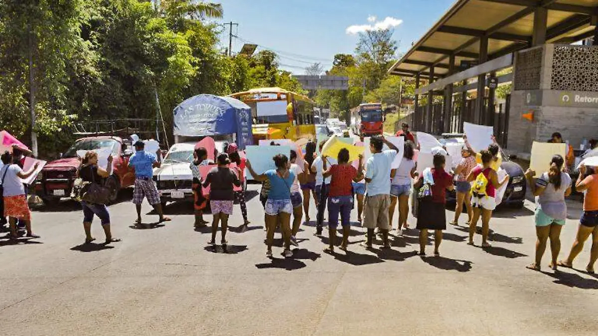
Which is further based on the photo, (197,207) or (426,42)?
(426,42)

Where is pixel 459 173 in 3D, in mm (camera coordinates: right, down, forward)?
(3137, 117, 9641)

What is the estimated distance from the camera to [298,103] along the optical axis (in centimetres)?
2545

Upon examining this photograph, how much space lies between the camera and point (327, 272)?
6.96 metres

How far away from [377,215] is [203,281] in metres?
3.10

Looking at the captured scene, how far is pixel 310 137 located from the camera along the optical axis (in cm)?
2912

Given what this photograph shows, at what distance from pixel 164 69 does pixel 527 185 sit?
17.2 metres

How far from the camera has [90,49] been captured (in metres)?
21.5

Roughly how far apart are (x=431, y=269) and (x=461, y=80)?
24712 mm

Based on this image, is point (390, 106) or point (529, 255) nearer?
point (529, 255)

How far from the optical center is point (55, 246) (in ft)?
28.7

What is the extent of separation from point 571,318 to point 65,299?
5.68 meters

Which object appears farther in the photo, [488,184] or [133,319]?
[488,184]

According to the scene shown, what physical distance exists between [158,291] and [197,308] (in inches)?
34.0

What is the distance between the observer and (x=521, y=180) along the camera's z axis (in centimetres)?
1207

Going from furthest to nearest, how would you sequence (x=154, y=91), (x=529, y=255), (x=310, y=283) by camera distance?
(x=154, y=91)
(x=529, y=255)
(x=310, y=283)

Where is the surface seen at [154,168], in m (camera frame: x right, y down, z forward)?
(-3.35, 0.01, 11.42)

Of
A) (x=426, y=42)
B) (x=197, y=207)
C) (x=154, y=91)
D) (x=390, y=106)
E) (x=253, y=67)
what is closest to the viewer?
(x=197, y=207)

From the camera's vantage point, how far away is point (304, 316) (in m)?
5.21

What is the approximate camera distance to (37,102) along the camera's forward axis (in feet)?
50.7

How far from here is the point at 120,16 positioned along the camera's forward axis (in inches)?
896

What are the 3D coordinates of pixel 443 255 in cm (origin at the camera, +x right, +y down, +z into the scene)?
(231, 140, 784)

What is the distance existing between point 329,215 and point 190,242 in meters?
2.69
